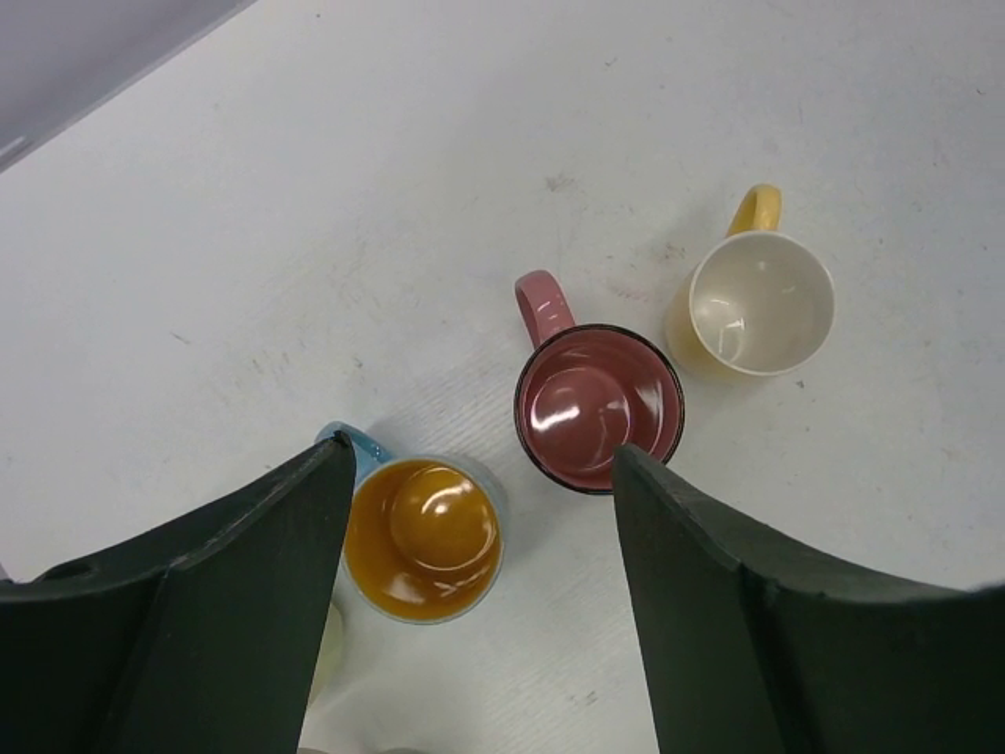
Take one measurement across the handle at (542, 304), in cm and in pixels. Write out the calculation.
Physical size ≈ 3.5 cm
Edge pixels: (530, 274), (554, 334)
Size in pixels = √((554 − 530)² + (334 − 274)²) = 65 px
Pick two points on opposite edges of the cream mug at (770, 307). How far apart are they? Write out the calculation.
Physical size ≈ 7.9 cm
Edge pixels: (704, 259), (821, 343)
Size in pixels = √((821 − 704)² + (343 − 259)²) = 144 px
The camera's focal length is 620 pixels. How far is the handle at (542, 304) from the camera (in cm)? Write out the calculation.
Depth = focal length × physical size ÷ size in pixels = 620 × 3.5 ÷ 65 = 33.4 cm
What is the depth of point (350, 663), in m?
0.413
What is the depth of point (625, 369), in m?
0.365
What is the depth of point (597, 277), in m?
0.436
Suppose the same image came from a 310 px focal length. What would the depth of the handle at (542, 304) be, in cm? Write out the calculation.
Depth = focal length × physical size ÷ size in pixels = 310 × 3.5 ÷ 65 = 16.7 cm
